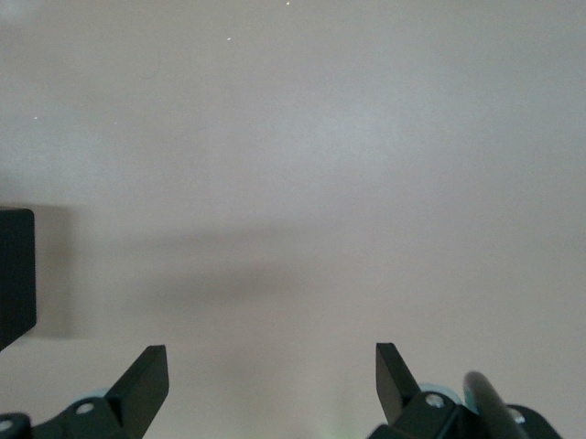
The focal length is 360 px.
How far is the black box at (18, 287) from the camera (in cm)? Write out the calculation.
Real span ≈ 22.0 cm
Edges: (18, 208), (18, 337)
Apparent span = 337 - 208 = 129 px
Distance = focal length × real span / apparent span = 360 × 22.0 / 129 = 61.4 cm
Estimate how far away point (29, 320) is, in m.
0.625
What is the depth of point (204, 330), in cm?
65.7
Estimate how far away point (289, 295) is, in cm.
64.6
